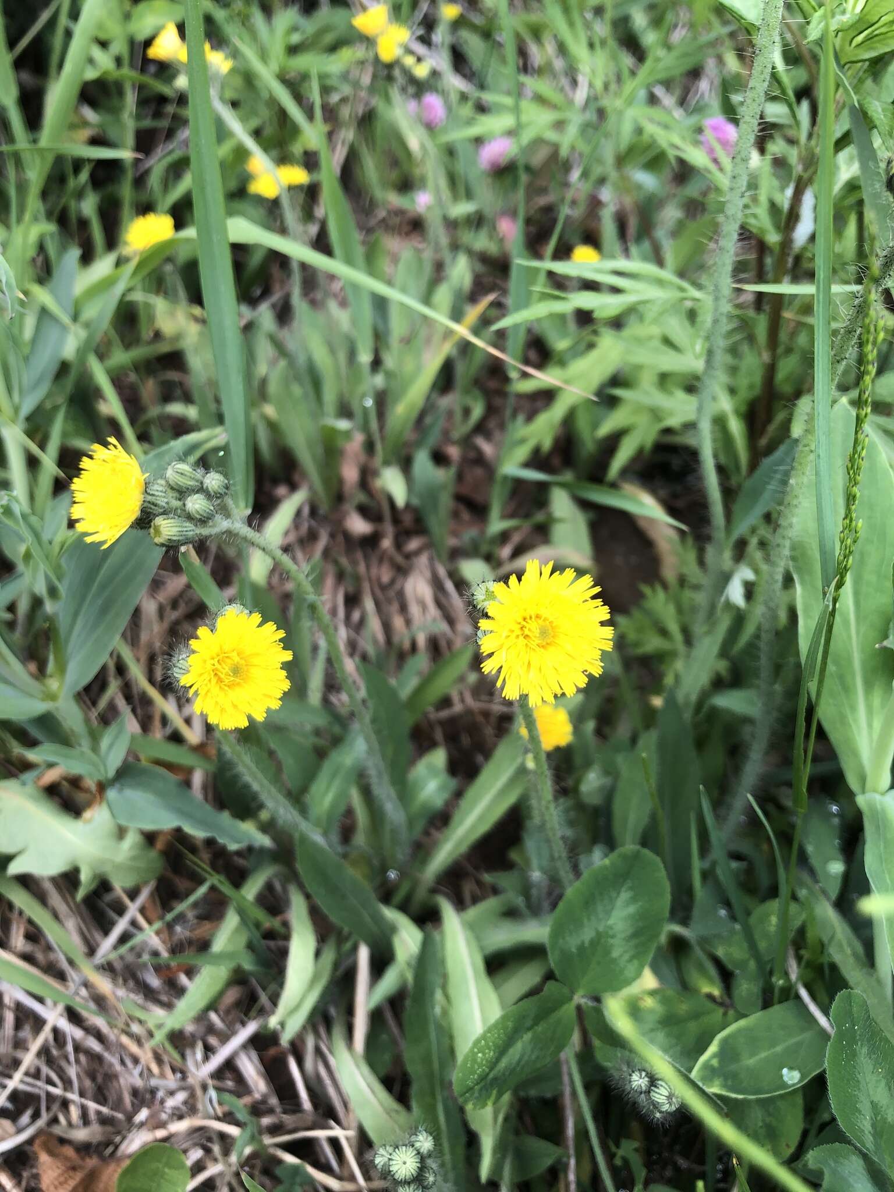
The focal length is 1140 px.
depth to the broad green leaf at (469, 1018) (cm) = 19
